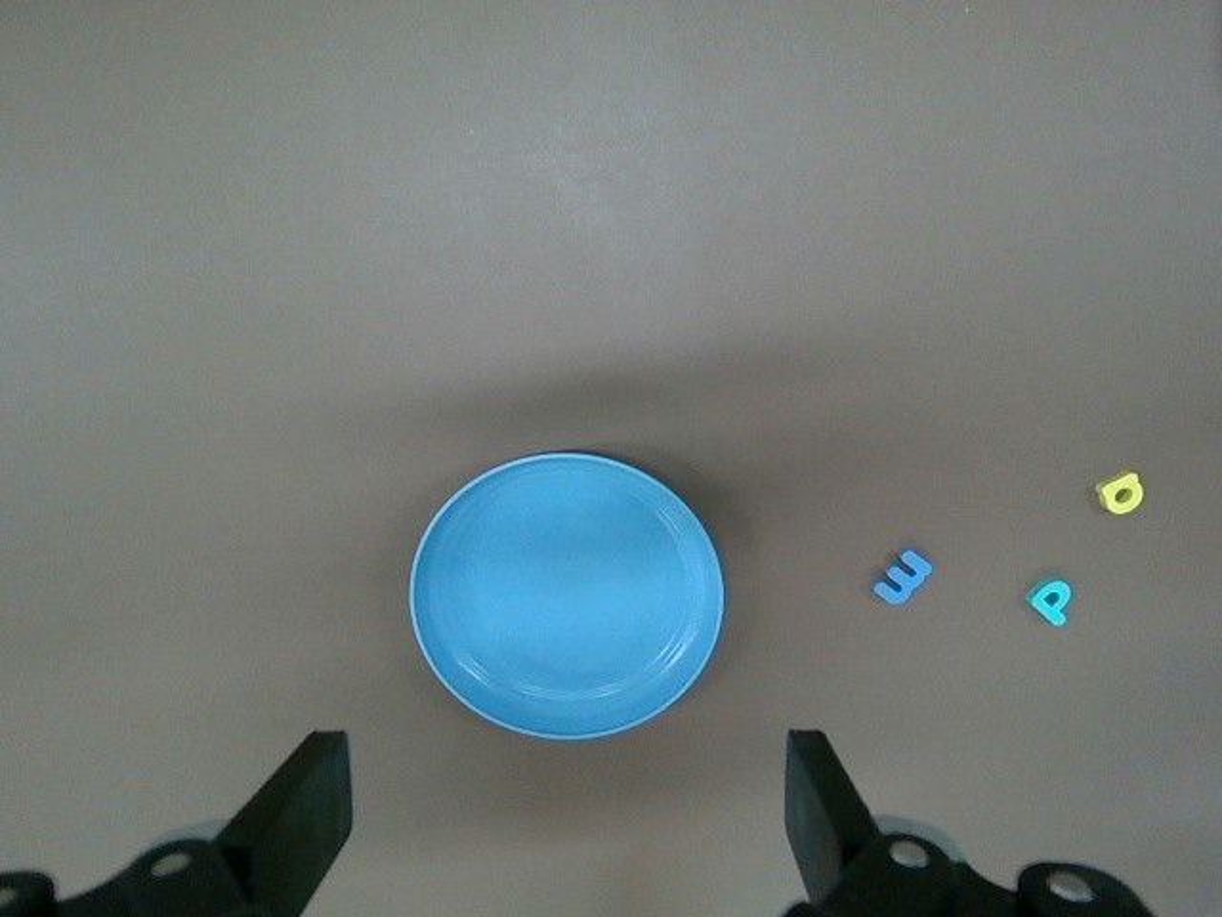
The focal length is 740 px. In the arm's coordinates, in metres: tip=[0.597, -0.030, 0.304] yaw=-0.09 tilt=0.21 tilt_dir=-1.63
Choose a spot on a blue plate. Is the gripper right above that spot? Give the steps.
Blue plate: at (566, 577)
Going straight down, the gripper lands at: (595, 420)
Offset right in the image ≈ -0.022 m
Offset up in the image ≈ -0.102 m
Image right, in the arm's axes = (cos(yaw), sin(yaw)) = (cos(-0.09), sin(-0.09)) = (0.996, -0.090)
Image up, in the arm's axes = (-sin(yaw), cos(yaw)) = (0.090, 0.996)
Move = offset right * image right + offset up * image up = -0.022 * (0.996, -0.090) + (-0.102) * (0.090, 0.996) = (-0.031, -0.100) m
Target = tip + move = (0.597, -0.030) + (-0.031, -0.100) = (0.566, -0.130) m
Distance to move = sqrt((-0.031)^2 + (-0.100)^2) = 0.105 m
Lined up (within 0.02 m)? 0.105 >= 0.02, so no
